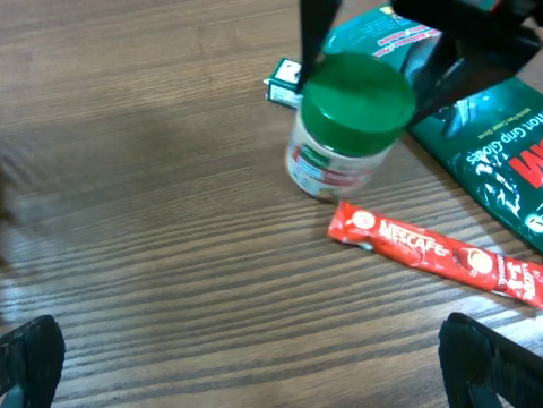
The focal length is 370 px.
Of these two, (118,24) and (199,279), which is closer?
(199,279)

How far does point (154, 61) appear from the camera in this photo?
13.52 inches

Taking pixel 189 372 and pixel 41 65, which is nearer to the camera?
pixel 189 372

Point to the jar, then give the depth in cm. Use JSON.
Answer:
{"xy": [335, 159], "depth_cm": 23.0}

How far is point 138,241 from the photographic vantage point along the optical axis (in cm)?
25.3

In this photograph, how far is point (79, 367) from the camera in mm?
212

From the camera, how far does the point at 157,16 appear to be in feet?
1.237

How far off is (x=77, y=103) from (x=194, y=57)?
4.53 inches

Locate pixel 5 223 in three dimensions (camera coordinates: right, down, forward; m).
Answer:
(-0.191, 0.014, 0.253)

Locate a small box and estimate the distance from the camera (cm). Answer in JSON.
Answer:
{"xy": [284, 83], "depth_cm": 30.7}

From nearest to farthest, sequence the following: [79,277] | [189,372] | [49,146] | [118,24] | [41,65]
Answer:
[189,372]
[79,277]
[49,146]
[41,65]
[118,24]

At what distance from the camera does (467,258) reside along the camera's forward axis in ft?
0.834

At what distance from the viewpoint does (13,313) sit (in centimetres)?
22.4

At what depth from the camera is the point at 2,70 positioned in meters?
0.326

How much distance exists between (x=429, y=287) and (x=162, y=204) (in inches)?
7.74

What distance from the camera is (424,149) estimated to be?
0.311 m

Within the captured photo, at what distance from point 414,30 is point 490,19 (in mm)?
219

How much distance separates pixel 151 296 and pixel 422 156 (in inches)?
9.29

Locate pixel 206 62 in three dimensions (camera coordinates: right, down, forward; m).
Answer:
(-0.062, -0.134, 0.347)
